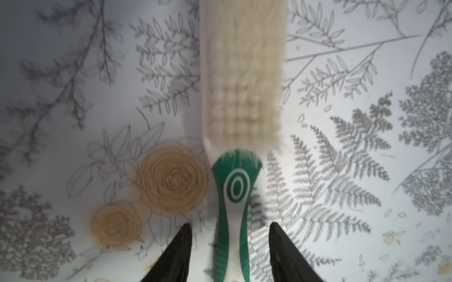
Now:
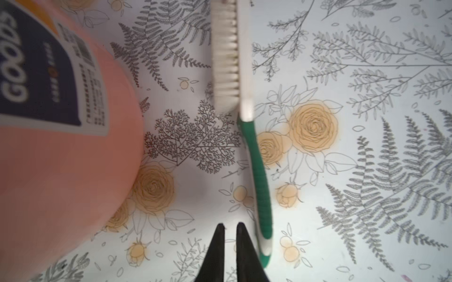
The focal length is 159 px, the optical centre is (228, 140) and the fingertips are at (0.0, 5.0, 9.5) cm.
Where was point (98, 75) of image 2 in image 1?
out of view
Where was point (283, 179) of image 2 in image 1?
[153, 255]
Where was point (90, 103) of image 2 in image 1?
out of view
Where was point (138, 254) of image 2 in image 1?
out of view
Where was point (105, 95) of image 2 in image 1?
out of view
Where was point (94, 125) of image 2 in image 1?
out of view
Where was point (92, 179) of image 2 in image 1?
out of view
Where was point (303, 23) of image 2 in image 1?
[105, 6]
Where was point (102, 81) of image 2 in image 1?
out of view
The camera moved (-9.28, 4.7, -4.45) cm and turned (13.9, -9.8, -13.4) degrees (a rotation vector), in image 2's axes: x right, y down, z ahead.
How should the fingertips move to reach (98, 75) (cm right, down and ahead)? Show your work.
Match in image 1: out of view, so can't triangulate
Depth ≈ 8.5 cm
Right of the camera ≈ -7.0 cm
Down from the camera ≈ -3.3 cm
Offset = (right, down, depth) − fingertips = (-7.0, -3.3, 8.5) − (0.0, 5.0, 9.5) = (-7.0, -8.3, -1.0) cm
Between the fingers? no
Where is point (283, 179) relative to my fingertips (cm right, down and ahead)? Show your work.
Match in image 1: (153, 255)
Lens distortion: small
Without the rotation = (153, 255) rotated by (-13.9, 9.8, 13.4) degrees = (140, 290)
Parallax in x = 140 − 283 = -143 px
Pixels from centre = 140 − 228 = -88 px
Depth = (focal length × move right − pixels from centre × move ahead) / parallax = (159 × (-9.28) − (-88) × (-4.45)) / (-143) = (-1475.52 − 391.6) / (-143) = -1867.12 / (-143) = 13.1 cm
Right of the camera = (x − centre x) × depth / focal length = (283 − 228) × 13.1 / 159 = 4.5 cm
Down from the camera = (y − centre y) × depth / focal length = (179 − 140) × 13.1 / 159 = 3.2 cm
Offset = (right, down, depth) − fingertips = (4.5, 3.2, 13.1) − (0.0, 5.0, 9.5) = (4.5, -1.8, 3.6) cm
Between the fingers? no
